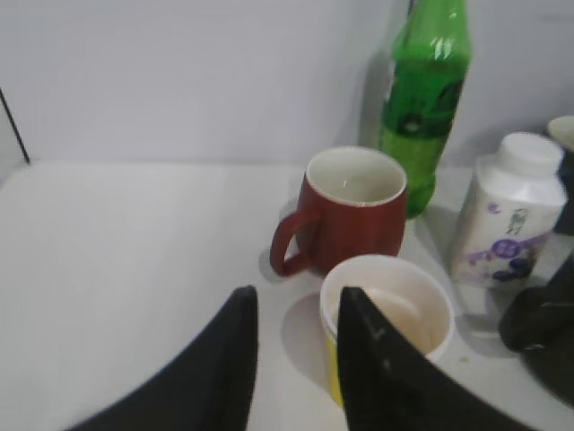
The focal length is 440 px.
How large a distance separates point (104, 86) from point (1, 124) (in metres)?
0.12

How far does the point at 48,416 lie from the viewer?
0.27 metres

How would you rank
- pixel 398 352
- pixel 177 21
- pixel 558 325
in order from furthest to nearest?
pixel 177 21 > pixel 558 325 > pixel 398 352

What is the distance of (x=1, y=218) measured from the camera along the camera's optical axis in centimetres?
40.6

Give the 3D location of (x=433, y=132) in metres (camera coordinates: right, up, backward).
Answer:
(0.118, 0.055, -0.358)

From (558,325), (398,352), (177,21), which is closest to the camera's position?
(398,352)

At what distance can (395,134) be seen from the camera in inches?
14.49

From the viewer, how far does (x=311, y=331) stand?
1.047 ft

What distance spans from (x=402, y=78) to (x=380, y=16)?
87 mm

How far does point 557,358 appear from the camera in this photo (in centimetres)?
27.8

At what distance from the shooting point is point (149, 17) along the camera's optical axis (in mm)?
397

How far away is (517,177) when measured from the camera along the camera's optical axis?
0.30m

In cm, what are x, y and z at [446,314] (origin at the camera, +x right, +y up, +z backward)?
(8.6, -6.2, -24.0)

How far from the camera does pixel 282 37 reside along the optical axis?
1.340ft

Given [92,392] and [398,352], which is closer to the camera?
[398,352]

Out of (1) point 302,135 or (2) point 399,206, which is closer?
(2) point 399,206

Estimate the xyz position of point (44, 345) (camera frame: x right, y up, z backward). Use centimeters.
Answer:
(-16.6, -9.9, -30.5)

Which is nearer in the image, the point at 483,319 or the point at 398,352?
the point at 398,352

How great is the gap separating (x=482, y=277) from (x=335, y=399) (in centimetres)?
15.5

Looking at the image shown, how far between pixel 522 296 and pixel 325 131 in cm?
26.0

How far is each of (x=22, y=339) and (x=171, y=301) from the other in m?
0.10

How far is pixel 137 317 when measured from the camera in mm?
325

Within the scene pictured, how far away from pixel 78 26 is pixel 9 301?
0.796 ft
